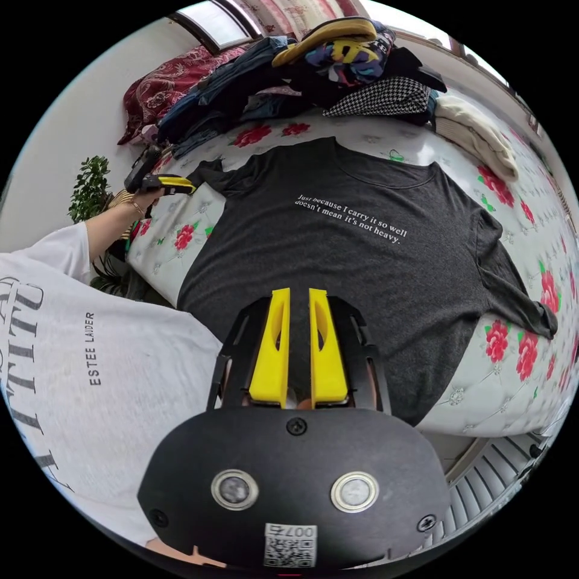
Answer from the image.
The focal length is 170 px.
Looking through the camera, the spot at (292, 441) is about 39 millimetres away.
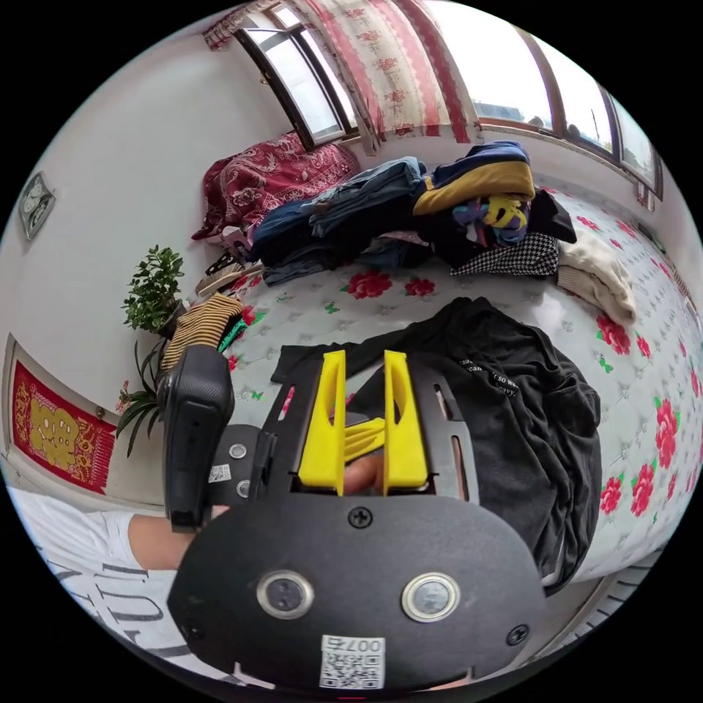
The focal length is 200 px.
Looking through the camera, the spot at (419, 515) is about 44 millimetres away.
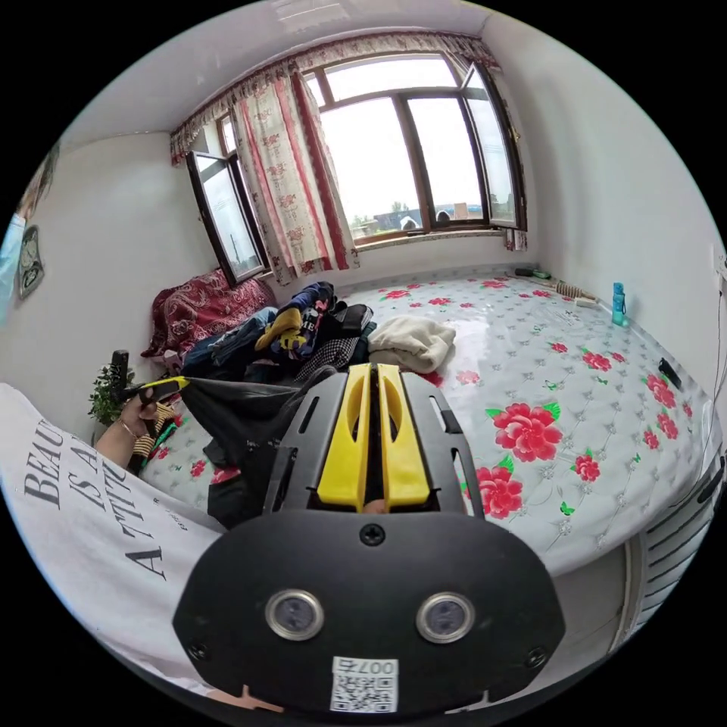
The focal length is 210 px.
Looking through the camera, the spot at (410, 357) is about 702 millimetres away.
